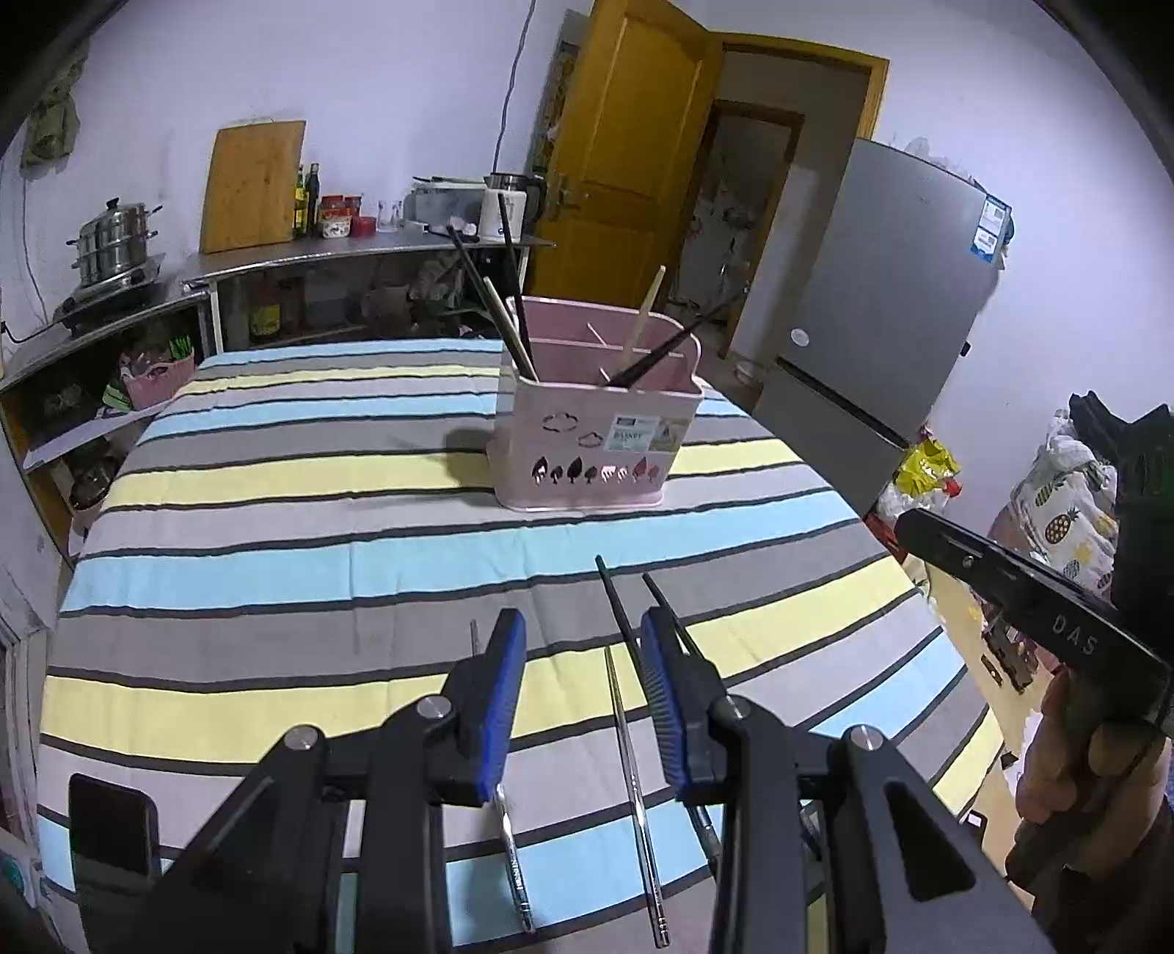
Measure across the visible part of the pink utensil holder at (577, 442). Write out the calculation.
Physical size ≈ 17.3 cm
Edges: (581, 510), (613, 307)
Size in pixels = √((613 − 581)² + (510 − 307)²) = 206 px
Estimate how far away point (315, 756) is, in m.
0.061
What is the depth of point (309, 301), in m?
1.197
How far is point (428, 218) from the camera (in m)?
1.294
